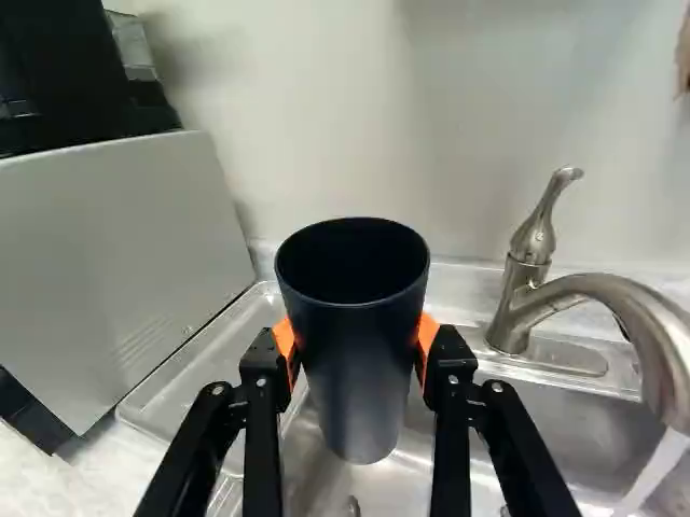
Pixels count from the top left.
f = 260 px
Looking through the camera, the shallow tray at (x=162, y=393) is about 372 millimeters away.
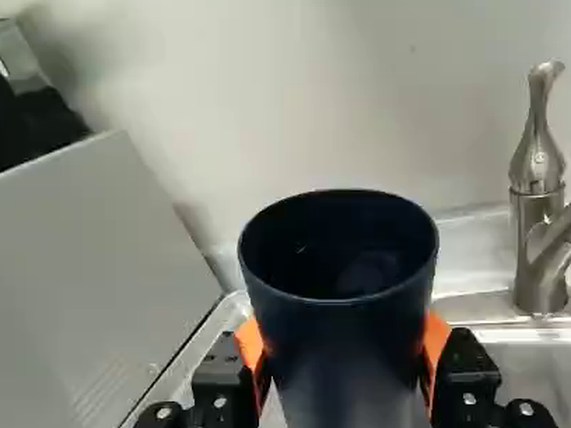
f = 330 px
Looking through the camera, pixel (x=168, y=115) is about 558 millimeters away.
